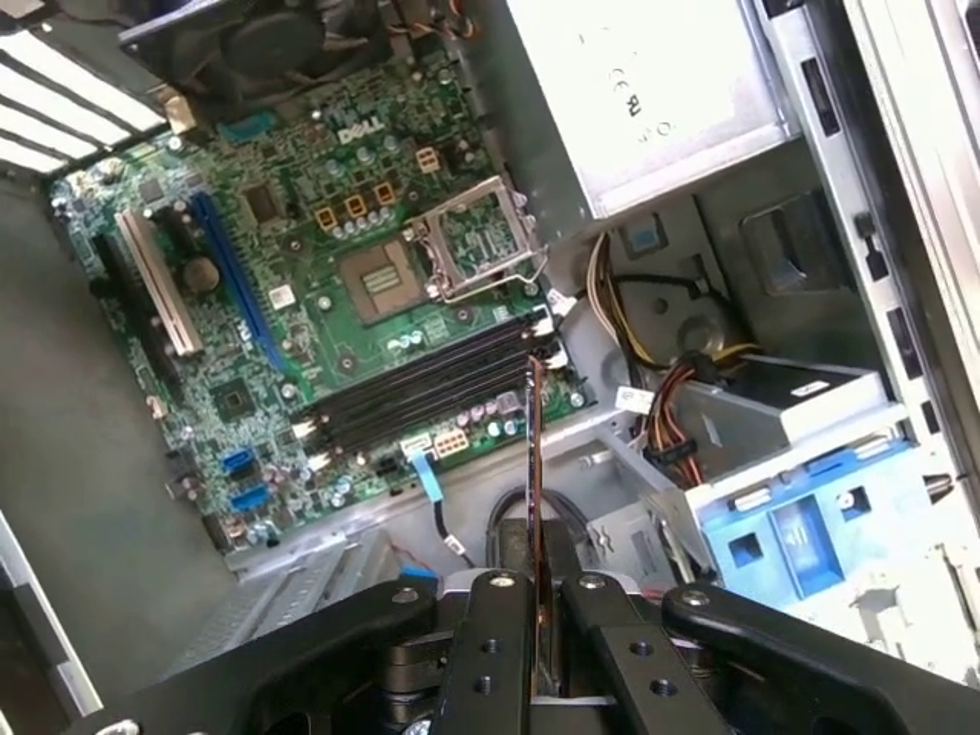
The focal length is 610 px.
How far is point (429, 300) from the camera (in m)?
0.359
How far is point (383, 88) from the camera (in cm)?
34.7
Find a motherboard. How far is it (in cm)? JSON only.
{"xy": [314, 268], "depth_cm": 35.6}
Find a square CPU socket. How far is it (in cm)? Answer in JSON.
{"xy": [378, 276], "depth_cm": 35.6}
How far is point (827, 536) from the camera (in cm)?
22.0
